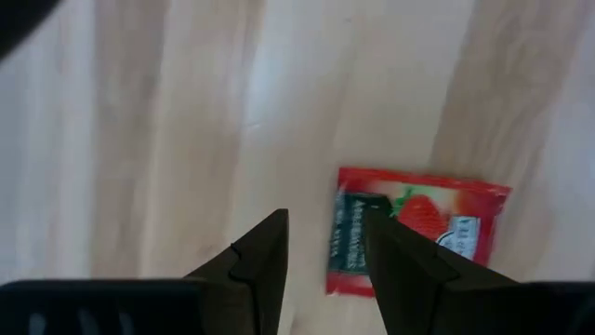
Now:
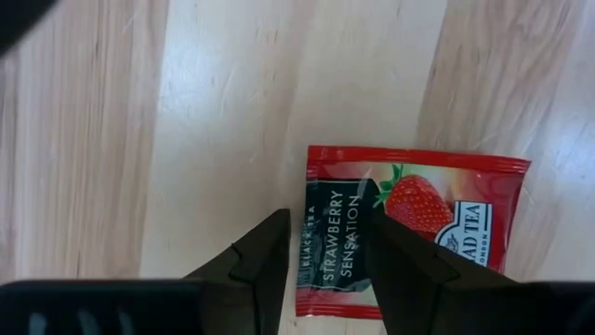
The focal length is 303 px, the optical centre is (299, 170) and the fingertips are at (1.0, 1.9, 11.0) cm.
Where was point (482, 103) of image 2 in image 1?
[485, 137]
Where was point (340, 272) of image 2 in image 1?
[361, 262]
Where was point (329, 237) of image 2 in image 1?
[353, 236]
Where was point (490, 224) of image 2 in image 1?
[478, 233]
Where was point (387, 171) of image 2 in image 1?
[400, 190]
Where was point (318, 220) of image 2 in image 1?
[344, 223]
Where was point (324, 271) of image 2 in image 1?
[349, 260]
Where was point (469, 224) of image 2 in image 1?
[462, 233]
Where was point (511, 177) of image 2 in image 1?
[497, 199]
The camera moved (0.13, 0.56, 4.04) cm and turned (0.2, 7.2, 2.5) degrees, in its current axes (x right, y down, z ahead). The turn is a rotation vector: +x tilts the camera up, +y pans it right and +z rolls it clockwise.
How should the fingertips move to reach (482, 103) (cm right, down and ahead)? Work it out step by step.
Match in image 1: (485, 137)
Lens distortion: small
Corrected for the turn = (485, 137) rotated by (-0.2, -7.2, -2.5) degrees = (435, 133)
Disparity in x = 435 − 482 = -47 px
Pixels from centre = 435 − 299 = 136 px
Depth = (focal length × move right − pixels from centre × move ahead) ÷ disparity = (303 × 0.13 − 136 × 4.04) ÷ (-47) = (39.39 − 549.44) ÷ (-47) = -510.05 ÷ (-47) = 10.9 cm
Right of the camera = (x − centre x) × depth ÷ focal length = (482 − 299) × 10.9 ÷ 303 = 6.6 cm
Down from the camera = (y − centre y) × depth ÷ focal length = (103 − 170) × 10.9 ÷ 303 = -2.4 cm
From the fingertips = (right, down, depth) − fingertips = (6.6, -2.4, 10.9) − (1.0, 1.9, 11.0) = (5.6, -4.3, -0.1) cm
Is that point where the fingertips would close? no
